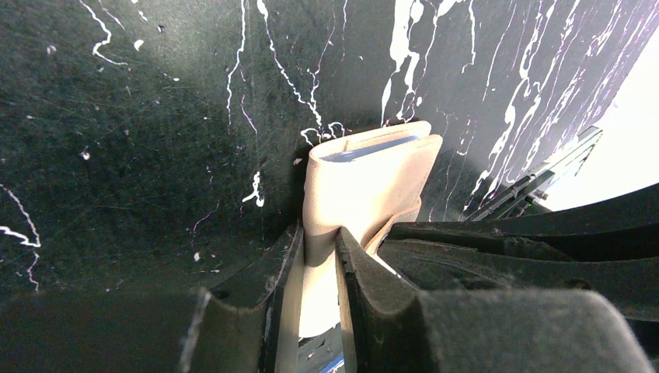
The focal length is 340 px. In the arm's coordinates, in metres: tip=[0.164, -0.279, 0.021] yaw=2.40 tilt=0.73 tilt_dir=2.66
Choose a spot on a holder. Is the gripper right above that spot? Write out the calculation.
Holder: pixel (366, 182)
Where the gripper would land: (318, 229)
Error right in the image: about 0.018 m
Error up in the image: about 0.023 m
Image right, in the arm's axes = (cos(yaw), sin(yaw)) = (cos(2.40), sin(2.40)) = (-0.737, 0.675)
Image up, in the arm's axes = (-sin(yaw), cos(yaw)) = (-0.675, -0.737)
Move = error right * image right + error up * image up = 0.018 * (-0.737, 0.675) + 0.023 * (-0.675, -0.737) = (-0.029, -0.005) m
Target = tip + move = (0.164, -0.279) + (-0.029, -0.005) = (0.135, -0.284) m
Length of the move = sqrt((-0.029)^2 + (-0.005)^2) = 0.029 m
Lined up (within 0.02 m)? 0.029 >= 0.02, so no
